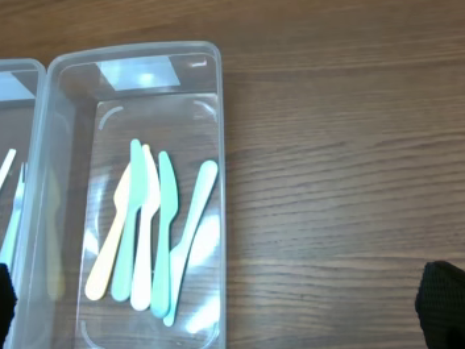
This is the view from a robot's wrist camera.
(1) In the approach direction, what's the distance between the fingertips and the pale green plastic knife at pixel (167, 175)?
Solution: Approximately 33.9 centimeters
(2) find the forward offset of the light blue utensil at pixel (208, 170) from the fingertips along the gripper's axis
Solution: Approximately 33.9 centimeters
(3) Relative to the gripper, how far over to the left or right is the pale green plastic knife at pixel (167, 175)?
Solution: 4.9 centimeters left
